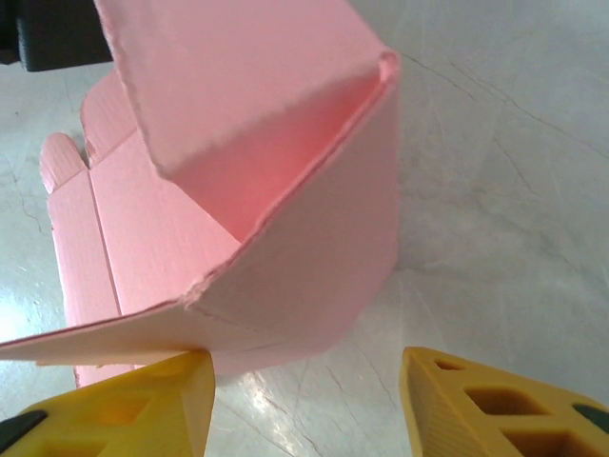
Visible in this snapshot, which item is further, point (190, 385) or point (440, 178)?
point (440, 178)

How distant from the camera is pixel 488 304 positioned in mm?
143

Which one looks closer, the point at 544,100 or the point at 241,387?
the point at 544,100

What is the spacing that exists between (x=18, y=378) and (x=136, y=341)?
8.76 inches

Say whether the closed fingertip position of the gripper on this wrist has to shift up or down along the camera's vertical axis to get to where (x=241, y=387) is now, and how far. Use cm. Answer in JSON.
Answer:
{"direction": "down", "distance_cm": 3.9}

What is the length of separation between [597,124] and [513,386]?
0.121 m

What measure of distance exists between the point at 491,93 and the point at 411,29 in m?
0.049

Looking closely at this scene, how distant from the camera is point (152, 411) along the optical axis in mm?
64

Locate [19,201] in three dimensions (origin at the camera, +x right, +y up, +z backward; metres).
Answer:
(-0.198, 0.020, -0.261)

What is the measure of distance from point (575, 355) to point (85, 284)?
245 mm

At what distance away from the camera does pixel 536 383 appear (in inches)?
2.78

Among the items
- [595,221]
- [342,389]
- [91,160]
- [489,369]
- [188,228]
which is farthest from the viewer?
[91,160]

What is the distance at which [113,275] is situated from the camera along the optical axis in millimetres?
216

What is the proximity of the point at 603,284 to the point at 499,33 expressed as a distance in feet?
0.357

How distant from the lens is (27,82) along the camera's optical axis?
0.281m

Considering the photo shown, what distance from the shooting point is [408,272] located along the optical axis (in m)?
0.156

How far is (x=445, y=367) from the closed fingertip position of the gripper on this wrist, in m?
0.033

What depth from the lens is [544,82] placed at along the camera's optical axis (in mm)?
148

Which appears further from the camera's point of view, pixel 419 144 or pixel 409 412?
pixel 419 144

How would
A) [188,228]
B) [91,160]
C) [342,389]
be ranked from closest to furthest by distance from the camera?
[342,389] < [188,228] < [91,160]

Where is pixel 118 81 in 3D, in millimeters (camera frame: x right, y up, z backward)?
(-118, 97, -242)

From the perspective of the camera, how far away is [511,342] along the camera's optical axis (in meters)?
0.138

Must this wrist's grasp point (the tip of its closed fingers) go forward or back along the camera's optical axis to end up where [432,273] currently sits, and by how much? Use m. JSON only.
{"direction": "forward", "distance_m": 0.059}

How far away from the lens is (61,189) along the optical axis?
0.808 feet

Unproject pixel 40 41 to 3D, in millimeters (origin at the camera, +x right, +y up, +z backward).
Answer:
(-100, 72, -142)

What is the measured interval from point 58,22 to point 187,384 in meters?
0.143

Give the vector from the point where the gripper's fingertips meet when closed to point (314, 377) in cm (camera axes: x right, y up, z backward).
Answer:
(0.5, -2.9, -7.0)
